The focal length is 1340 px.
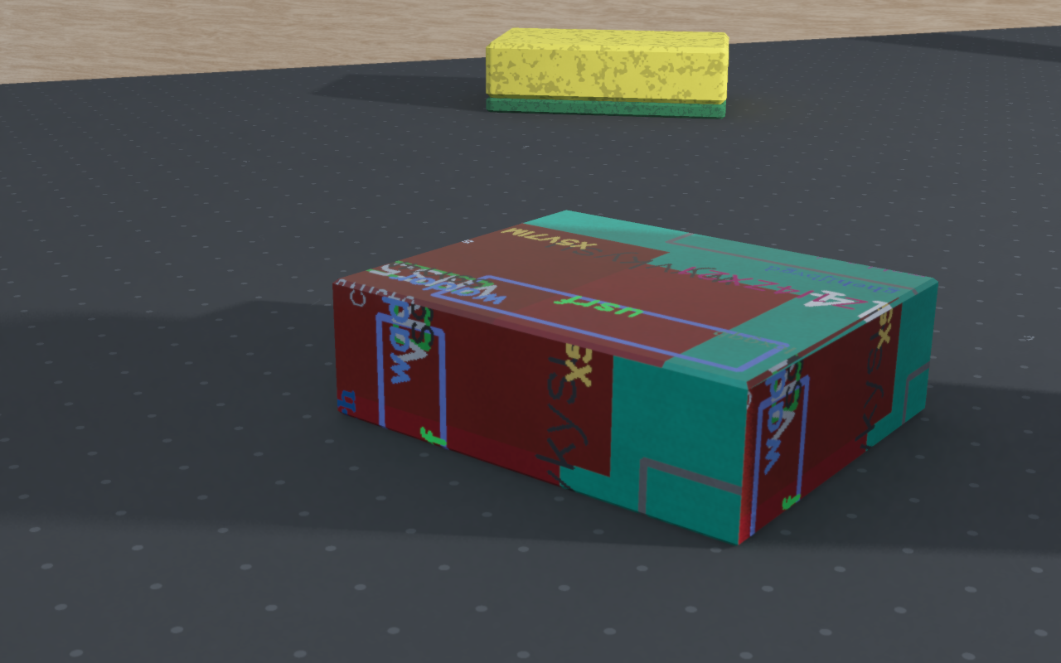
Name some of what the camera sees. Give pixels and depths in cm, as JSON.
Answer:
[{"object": "sponge", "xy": [608, 73], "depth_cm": 55.9}]

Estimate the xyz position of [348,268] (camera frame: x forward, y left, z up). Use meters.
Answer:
(0.340, 0.046, 0.016)

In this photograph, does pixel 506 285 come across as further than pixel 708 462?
Yes

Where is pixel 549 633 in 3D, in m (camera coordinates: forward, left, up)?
(0.176, -0.003, -0.040)

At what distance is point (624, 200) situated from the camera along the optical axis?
415 mm

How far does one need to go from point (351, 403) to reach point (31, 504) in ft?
0.192

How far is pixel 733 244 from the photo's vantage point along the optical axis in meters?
0.263

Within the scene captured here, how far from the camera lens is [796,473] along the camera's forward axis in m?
0.210

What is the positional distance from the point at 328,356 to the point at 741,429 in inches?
4.40

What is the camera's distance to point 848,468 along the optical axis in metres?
0.226

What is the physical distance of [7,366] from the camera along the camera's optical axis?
27.0cm

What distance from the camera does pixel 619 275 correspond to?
242mm

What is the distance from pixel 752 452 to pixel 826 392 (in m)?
0.024

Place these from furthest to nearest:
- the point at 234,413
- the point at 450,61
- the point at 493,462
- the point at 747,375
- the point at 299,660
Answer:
the point at 450,61 → the point at 234,413 → the point at 493,462 → the point at 747,375 → the point at 299,660

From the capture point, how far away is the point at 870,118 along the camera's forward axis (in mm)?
565

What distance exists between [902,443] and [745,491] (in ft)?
0.173

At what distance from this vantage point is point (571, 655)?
0.560 ft

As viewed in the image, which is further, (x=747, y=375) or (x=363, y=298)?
(x=363, y=298)
